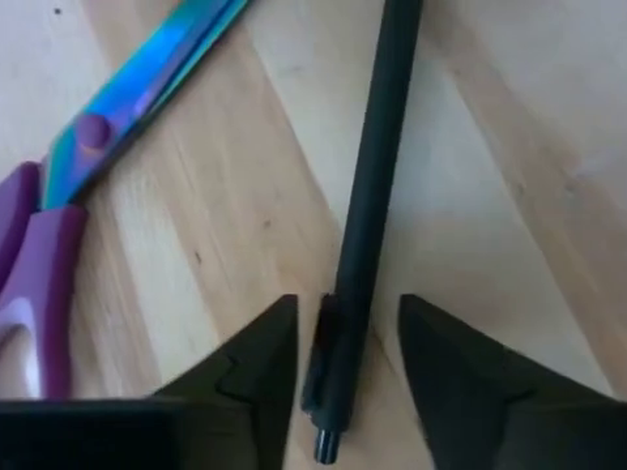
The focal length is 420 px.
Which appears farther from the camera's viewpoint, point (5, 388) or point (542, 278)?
point (5, 388)

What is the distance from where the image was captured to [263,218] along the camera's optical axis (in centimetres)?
11.8

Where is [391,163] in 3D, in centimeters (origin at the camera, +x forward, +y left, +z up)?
(10.8, -2.0, 1.8)

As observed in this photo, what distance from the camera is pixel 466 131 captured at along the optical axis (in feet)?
0.359

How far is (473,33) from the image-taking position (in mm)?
110

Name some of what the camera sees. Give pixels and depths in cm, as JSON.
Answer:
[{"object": "black pen", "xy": [363, 222], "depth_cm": 10.6}]

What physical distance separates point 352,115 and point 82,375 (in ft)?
0.360

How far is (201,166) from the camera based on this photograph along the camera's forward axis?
12.2 cm

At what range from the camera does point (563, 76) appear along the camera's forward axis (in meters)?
0.106

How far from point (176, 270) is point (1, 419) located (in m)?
0.089

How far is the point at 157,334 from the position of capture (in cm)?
12.2

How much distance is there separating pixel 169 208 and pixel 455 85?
0.086m

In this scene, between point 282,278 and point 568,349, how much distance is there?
0.244 ft

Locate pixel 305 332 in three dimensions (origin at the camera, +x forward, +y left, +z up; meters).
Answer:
(0.115, 0.002, -0.026)

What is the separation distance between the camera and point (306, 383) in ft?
0.356

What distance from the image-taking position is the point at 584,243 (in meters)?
0.104
